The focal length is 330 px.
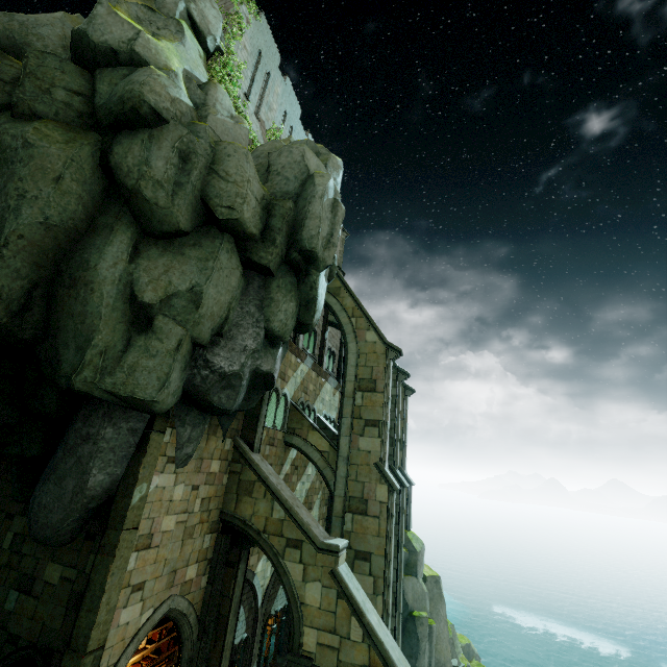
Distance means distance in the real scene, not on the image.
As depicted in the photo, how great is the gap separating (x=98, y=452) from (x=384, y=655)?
9.32 m

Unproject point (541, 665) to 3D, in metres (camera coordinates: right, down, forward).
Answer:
(40.60, 64.82, 65.12)

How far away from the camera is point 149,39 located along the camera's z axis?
9852 mm

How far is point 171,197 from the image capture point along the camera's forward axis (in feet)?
29.9

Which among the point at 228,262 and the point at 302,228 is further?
the point at 302,228

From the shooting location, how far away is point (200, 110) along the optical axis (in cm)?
1101

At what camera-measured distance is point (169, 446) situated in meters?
9.73

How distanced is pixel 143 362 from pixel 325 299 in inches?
457

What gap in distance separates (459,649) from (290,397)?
20527 mm

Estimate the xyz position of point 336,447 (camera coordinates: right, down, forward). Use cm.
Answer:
(12, 541, 1580)

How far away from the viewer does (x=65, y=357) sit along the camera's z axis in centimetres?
845

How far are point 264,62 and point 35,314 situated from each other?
56.7ft

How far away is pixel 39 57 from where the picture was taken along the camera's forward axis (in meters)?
8.99

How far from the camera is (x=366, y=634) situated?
369 inches

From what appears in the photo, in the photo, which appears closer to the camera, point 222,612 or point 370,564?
point 222,612

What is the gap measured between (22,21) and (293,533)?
19255mm

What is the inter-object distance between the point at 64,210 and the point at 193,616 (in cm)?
1240

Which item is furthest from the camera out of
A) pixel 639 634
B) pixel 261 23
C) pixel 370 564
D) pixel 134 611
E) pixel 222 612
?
pixel 639 634

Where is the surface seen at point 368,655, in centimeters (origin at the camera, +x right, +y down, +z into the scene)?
(96, 887, 920)

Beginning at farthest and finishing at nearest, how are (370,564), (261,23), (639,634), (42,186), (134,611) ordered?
(639,634) → (261,23) → (370,564) → (134,611) → (42,186)

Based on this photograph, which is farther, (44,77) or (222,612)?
(222,612)

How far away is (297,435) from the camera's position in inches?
652

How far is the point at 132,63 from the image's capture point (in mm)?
9398
